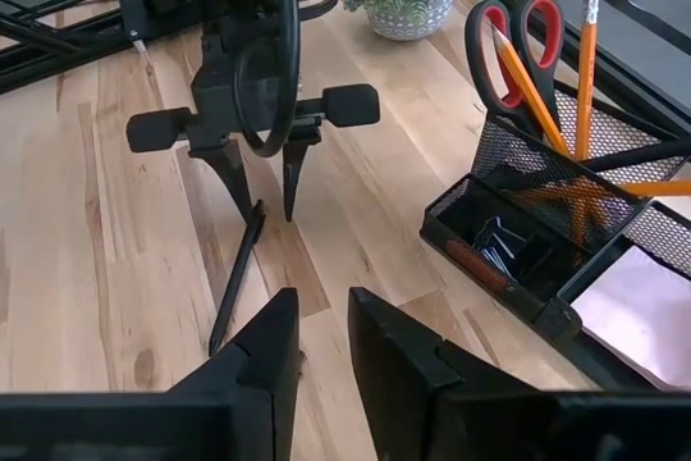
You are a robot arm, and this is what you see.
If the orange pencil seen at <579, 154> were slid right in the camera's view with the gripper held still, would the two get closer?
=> No.
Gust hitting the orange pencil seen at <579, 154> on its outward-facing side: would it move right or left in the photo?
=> Left.
